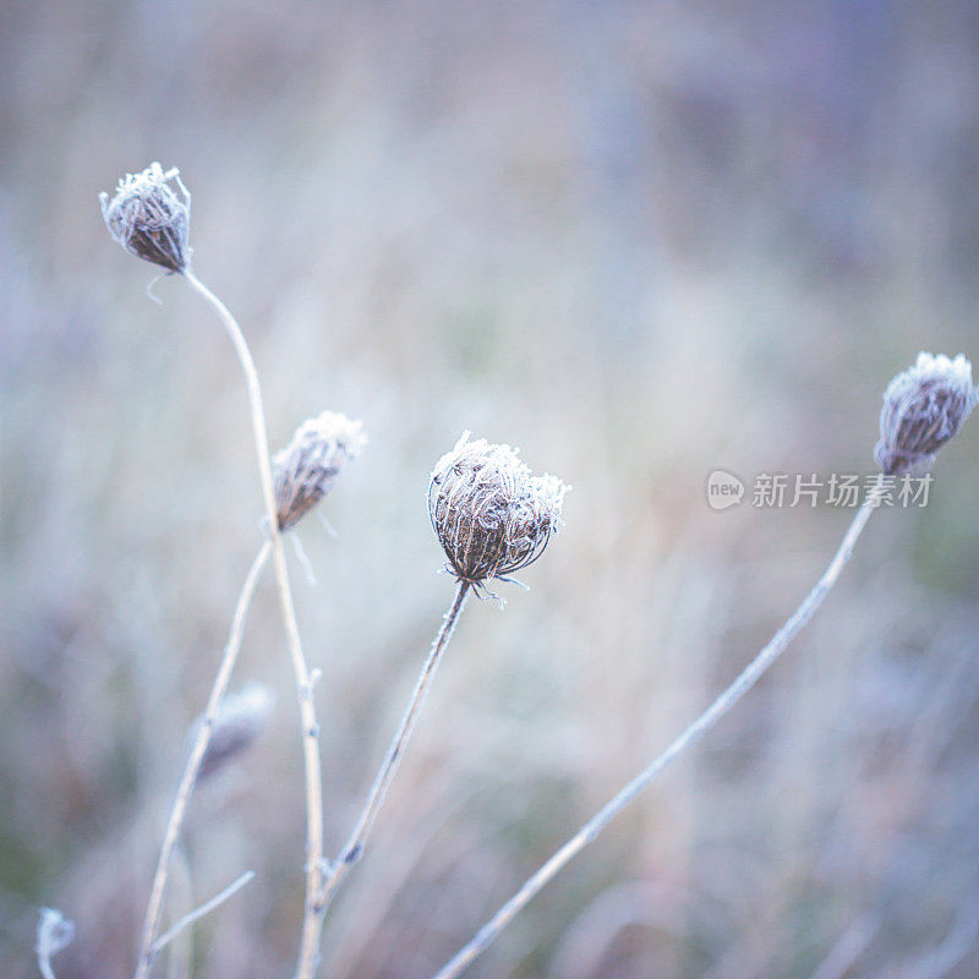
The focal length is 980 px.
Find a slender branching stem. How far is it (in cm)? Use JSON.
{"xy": [393, 753], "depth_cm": 22.9}
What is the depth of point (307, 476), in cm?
26.3
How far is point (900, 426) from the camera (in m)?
0.28
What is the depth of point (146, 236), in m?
0.25
